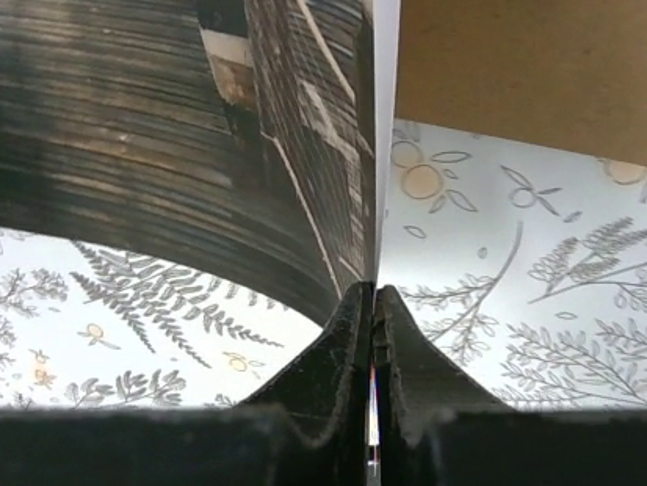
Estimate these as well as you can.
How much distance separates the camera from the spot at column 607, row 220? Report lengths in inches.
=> 6.6 inches
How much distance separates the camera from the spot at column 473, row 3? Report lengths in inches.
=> 5.8 inches
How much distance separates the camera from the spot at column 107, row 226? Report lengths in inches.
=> 9.6 inches
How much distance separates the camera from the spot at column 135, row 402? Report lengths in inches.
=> 12.3 inches
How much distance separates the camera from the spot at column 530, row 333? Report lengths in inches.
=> 7.8 inches
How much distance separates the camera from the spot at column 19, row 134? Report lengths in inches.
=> 9.0 inches
